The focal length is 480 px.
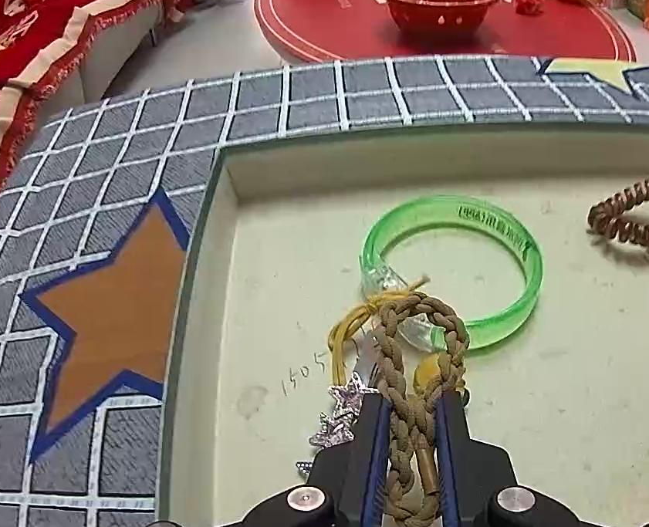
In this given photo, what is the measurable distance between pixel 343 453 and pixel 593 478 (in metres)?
0.102

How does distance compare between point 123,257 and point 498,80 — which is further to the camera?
point 498,80

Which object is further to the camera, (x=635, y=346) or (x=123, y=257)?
(x=123, y=257)

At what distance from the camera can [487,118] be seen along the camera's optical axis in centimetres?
28.0

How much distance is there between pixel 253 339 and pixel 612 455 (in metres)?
0.146

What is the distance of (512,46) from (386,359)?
0.647 m

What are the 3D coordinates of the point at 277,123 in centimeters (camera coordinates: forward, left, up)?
(30.4, 3.3, 9.1)

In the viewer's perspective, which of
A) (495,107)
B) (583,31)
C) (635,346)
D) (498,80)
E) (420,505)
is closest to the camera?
(420,505)

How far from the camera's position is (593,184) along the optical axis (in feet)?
0.742

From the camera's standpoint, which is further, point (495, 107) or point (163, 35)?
point (163, 35)

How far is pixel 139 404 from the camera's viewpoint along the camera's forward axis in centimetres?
18.1

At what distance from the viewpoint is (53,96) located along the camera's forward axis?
3.231 feet

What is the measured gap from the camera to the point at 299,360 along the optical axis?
183mm

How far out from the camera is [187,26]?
6.713 ft

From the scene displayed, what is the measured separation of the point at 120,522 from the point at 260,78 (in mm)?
311

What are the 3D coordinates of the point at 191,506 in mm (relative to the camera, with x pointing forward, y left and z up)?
(135, 46, -76)

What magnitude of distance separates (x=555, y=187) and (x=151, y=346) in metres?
0.213

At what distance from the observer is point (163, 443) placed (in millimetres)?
133

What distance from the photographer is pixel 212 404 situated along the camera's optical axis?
173 millimetres

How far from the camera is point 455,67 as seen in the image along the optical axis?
13.27 inches

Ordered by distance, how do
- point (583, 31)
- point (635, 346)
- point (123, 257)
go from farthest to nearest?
point (583, 31), point (123, 257), point (635, 346)

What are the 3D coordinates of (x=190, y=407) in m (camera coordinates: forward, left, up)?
(0.157, 0.048, -0.049)

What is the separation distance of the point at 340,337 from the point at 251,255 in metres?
0.072
